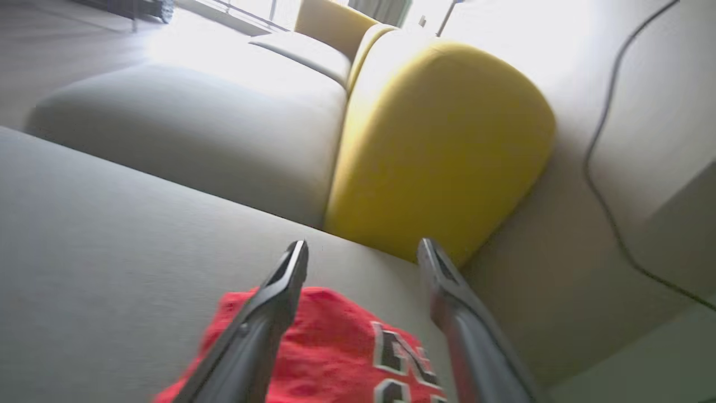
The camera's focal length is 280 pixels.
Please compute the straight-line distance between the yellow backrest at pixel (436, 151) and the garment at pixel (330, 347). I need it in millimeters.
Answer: Estimated: 342 mm.
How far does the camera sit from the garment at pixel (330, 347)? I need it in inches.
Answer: The camera is 8.3 in from the garment at pixel (330, 347).
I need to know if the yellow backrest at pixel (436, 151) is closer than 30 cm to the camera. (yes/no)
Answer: No.
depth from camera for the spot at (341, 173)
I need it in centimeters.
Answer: It's roughly 56.6 cm from the lens.
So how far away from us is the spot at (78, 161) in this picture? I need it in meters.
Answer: The camera is 0.341 m from the spot at (78, 161).
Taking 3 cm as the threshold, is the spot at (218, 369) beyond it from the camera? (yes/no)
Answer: Yes.
